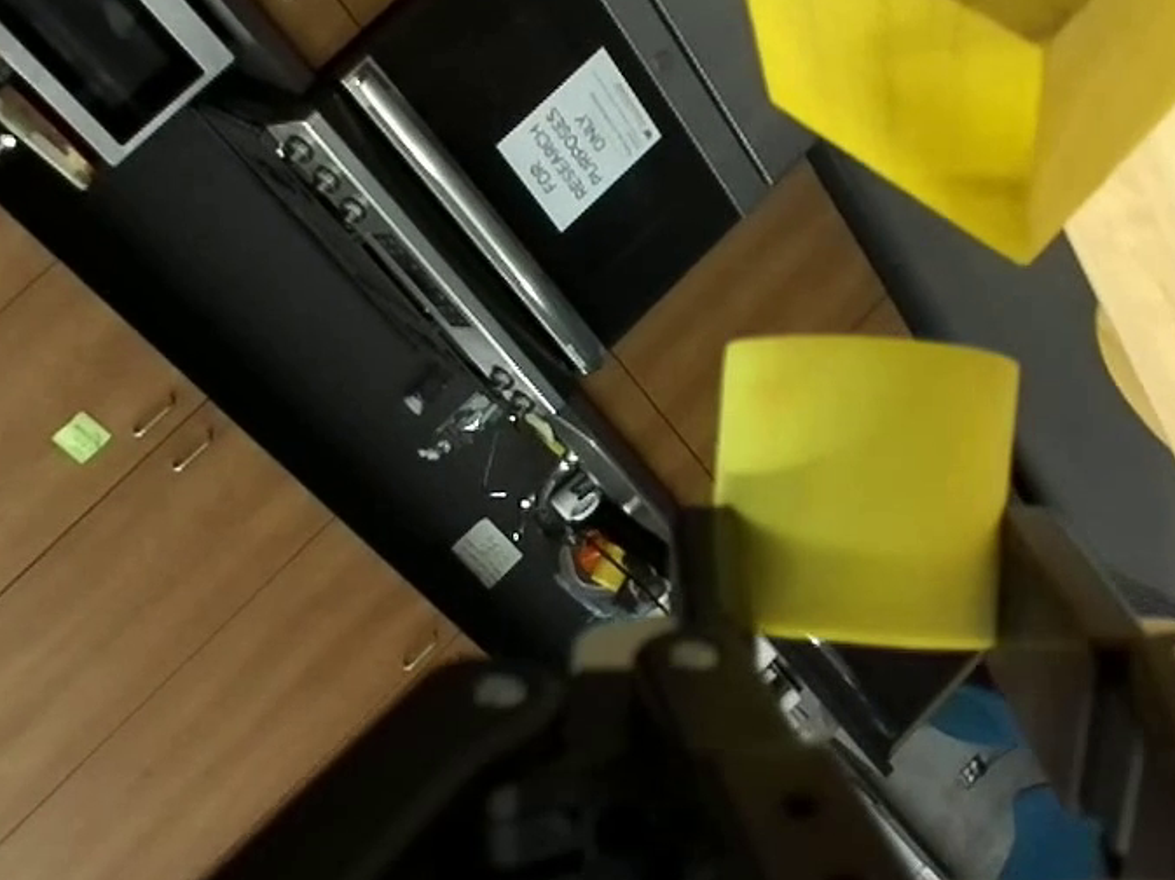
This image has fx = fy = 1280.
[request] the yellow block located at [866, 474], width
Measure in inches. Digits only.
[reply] 1.5
